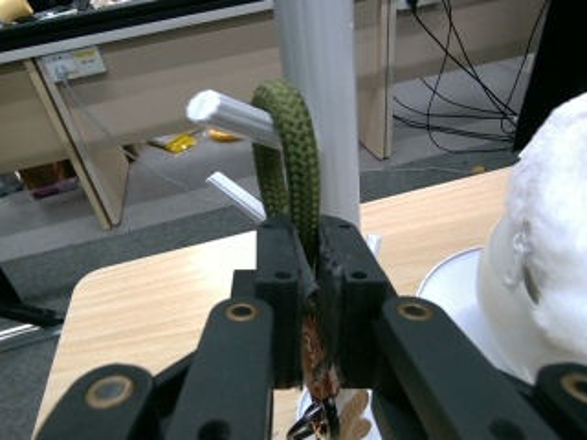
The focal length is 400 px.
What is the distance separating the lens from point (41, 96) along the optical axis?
3.996 ft

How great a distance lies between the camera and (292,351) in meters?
0.08

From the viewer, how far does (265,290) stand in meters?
0.08

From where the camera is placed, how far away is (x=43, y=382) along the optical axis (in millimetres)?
1015

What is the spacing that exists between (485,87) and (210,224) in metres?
1.56

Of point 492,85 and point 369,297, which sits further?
point 492,85

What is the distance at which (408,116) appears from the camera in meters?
2.08

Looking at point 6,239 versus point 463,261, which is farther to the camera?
point 6,239

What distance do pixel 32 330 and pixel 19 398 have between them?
0.706 feet

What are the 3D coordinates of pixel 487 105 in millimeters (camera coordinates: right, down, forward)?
(976, -581, 2065)

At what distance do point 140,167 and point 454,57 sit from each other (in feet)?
5.03

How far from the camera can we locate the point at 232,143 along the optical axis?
209.7 centimetres

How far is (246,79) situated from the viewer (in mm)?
1421

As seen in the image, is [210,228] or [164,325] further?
[210,228]

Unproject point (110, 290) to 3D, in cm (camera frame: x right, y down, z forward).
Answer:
(-16.7, 6.5, 35.5)

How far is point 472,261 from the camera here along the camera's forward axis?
12.78 inches

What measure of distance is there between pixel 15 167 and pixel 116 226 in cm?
41.1
